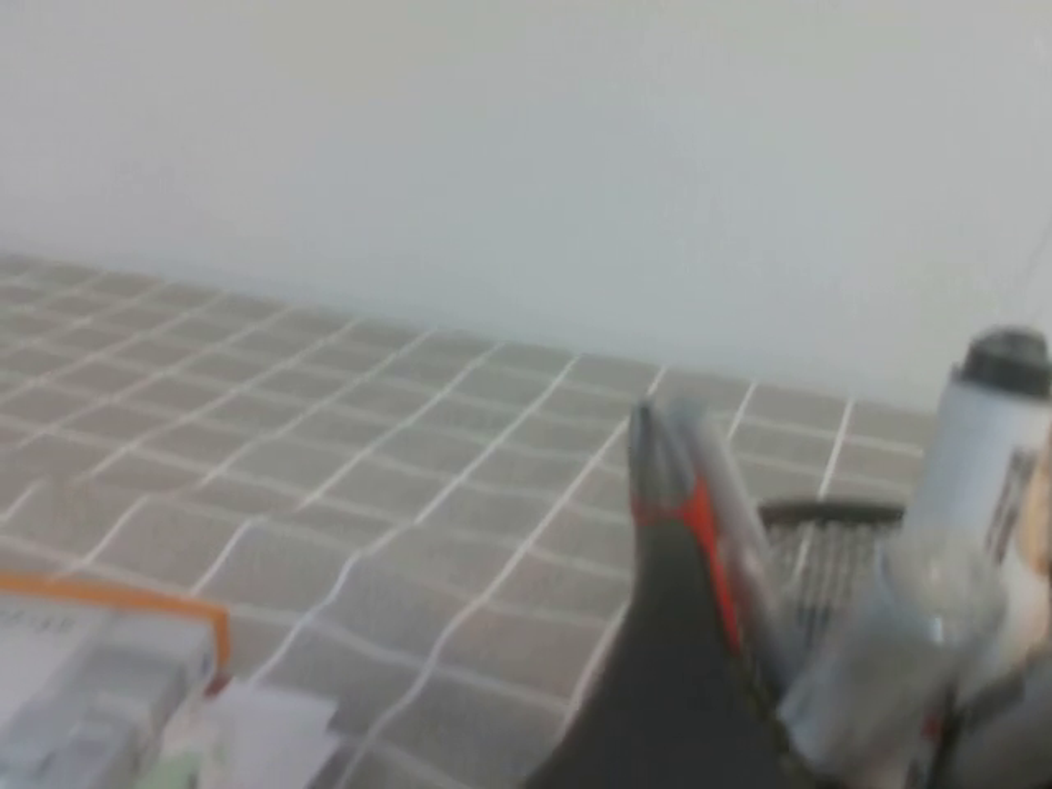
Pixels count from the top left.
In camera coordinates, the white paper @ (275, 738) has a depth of 288 mm.
